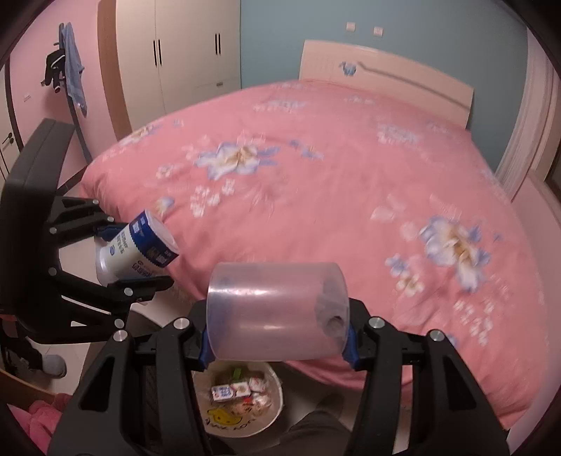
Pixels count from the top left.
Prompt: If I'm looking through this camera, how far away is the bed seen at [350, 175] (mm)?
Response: 524 mm.

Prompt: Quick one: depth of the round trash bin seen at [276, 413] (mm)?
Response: 347 mm.

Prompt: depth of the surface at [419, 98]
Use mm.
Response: 1402 mm.

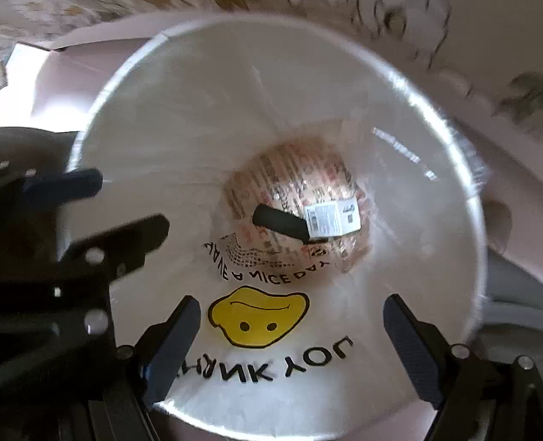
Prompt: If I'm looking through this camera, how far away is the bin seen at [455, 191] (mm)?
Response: 88 mm.

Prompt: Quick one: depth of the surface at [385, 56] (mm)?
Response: 108 mm.

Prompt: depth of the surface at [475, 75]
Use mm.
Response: 79 mm.

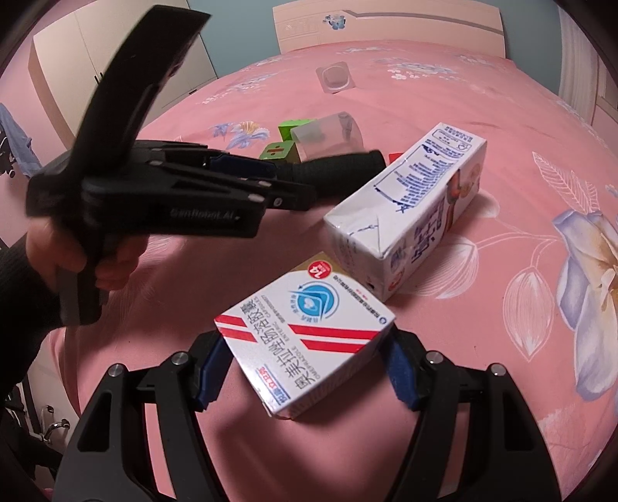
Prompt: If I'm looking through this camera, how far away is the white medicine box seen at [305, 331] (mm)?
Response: 78 mm.

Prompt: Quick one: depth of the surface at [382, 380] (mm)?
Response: 94 mm.

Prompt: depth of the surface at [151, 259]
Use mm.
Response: 184 mm.

